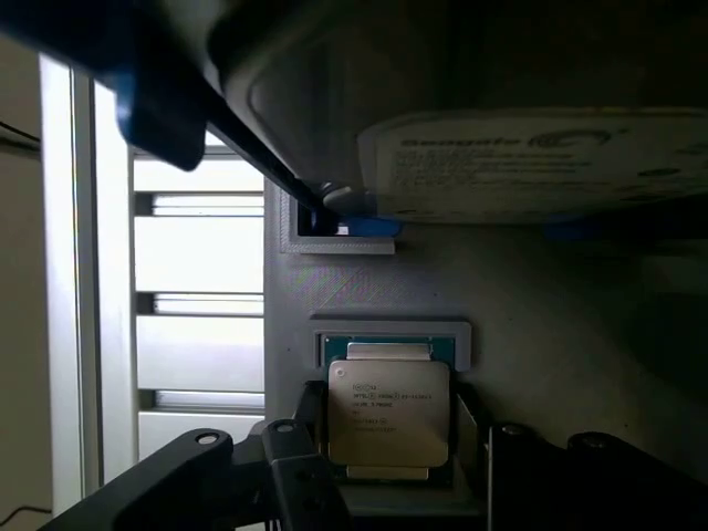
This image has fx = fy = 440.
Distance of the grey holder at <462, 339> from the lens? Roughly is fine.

~0.15 m

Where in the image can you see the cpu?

<388, 412>

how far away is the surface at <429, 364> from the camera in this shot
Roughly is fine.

~0.15 m

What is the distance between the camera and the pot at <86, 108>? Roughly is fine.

not in view

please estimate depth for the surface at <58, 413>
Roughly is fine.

~0.17 m

